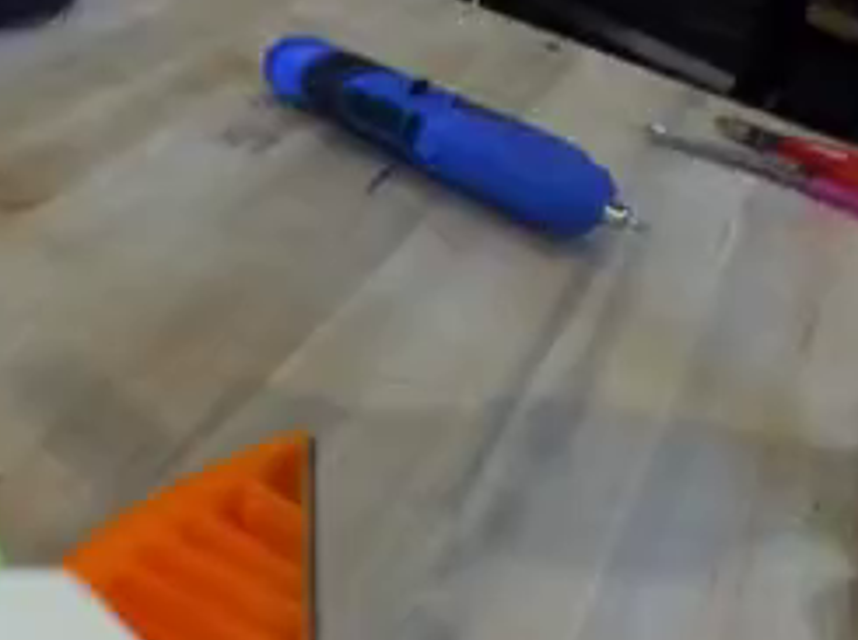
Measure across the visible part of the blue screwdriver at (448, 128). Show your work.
True span ≈ 4.7 cm
Opposite edges: (424, 178), (465, 96)
Span in the image = √((465 − 424)² + (178 − 96)²) = 92 px
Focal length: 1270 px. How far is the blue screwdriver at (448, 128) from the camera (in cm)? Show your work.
Distance = focal length × true span / span in the image = 1270 × 4.7 / 92 = 64.9 cm
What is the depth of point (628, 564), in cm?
45.6
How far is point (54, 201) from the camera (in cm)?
57.3
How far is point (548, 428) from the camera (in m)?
0.515
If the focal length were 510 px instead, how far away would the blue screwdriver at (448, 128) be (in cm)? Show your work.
Distance = focal length × true span / span in the image = 510 × 4.7 / 92 = 26.1 cm
